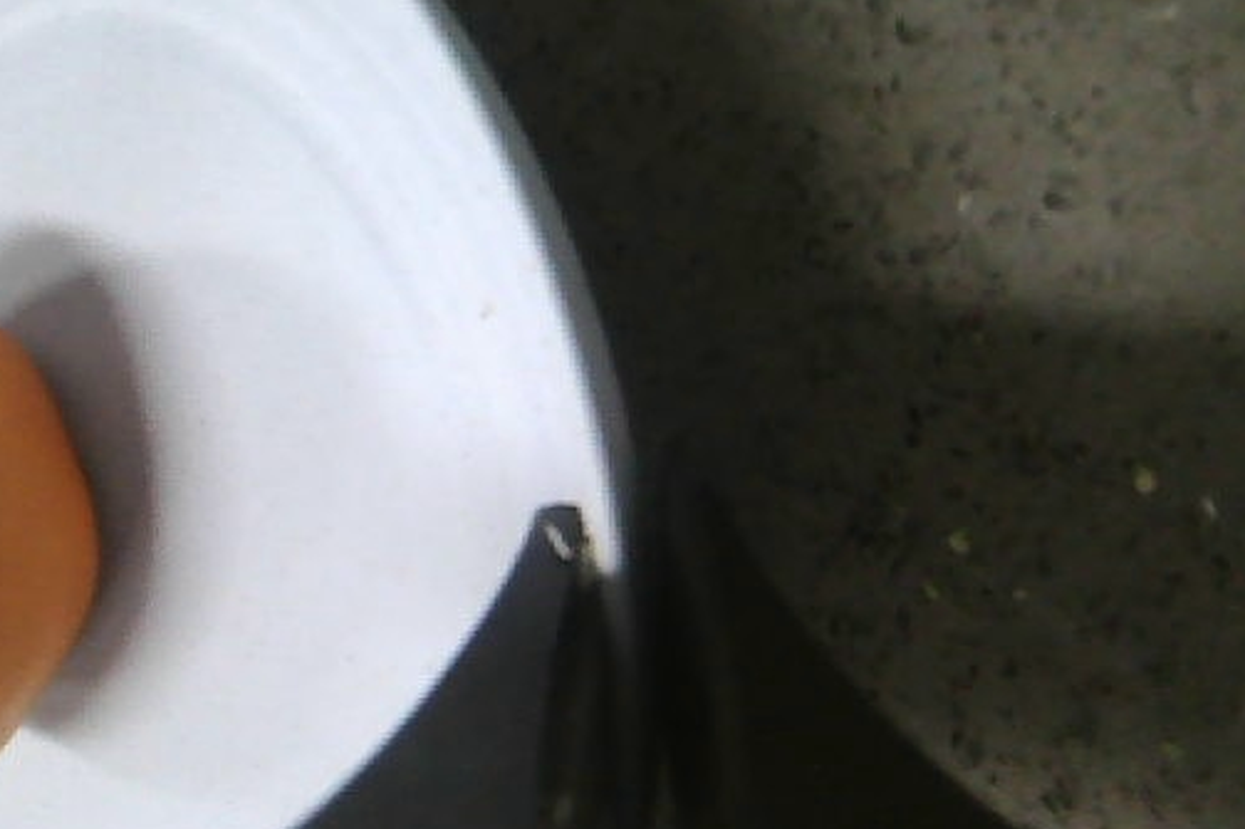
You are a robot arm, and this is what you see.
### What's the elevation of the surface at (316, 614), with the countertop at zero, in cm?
It's 2.2 cm up.

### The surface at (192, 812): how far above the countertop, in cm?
Its height is 2.4 cm.

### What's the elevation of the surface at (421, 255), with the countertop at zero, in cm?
It's 2.7 cm up.

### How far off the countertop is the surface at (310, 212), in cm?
Its height is 2.3 cm.

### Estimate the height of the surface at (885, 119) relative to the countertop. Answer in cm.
Its height is 0.0 cm.

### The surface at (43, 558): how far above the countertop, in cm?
Its height is 3.4 cm.

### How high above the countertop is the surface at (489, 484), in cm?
It's 2.8 cm up.

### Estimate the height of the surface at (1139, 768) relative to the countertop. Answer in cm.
Its height is 0.0 cm.

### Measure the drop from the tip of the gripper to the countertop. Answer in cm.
The tips are 4.2 cm up.

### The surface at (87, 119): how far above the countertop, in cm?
Its height is 1.9 cm.

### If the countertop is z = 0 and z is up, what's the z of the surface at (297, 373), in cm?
Its height is 2.1 cm.

